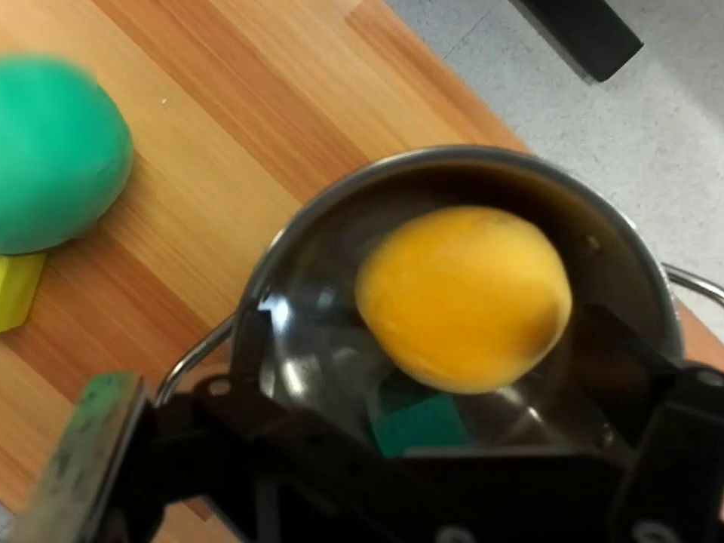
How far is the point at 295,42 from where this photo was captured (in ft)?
0.694

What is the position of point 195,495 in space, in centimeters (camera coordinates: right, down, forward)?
(-3.4, 4.6, 11.2)

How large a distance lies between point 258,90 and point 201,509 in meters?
0.177

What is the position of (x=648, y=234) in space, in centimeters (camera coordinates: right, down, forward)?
(42.0, -5.4, 83.5)

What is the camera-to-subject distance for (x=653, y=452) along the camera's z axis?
3.70 inches

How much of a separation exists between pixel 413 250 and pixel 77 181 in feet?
0.345

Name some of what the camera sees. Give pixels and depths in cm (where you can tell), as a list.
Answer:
- silver pot (459, 175)
- green block (422, 426)
- yellow plush toy (464, 297): 16.6 cm
- green ball (7, 155): 15.3 cm

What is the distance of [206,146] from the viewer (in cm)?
21.4

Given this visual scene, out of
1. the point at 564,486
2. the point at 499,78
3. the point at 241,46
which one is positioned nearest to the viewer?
the point at 564,486

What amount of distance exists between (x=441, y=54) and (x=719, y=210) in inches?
18.42

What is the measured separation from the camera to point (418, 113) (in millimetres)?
216

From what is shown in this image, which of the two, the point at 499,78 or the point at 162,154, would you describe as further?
the point at 499,78

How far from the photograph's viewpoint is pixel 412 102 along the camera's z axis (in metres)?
0.216

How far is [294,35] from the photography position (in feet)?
0.693

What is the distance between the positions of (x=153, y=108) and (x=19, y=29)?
0.057 metres

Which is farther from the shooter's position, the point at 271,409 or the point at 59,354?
the point at 59,354

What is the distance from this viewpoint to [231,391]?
112 millimetres

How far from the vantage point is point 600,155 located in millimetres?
818
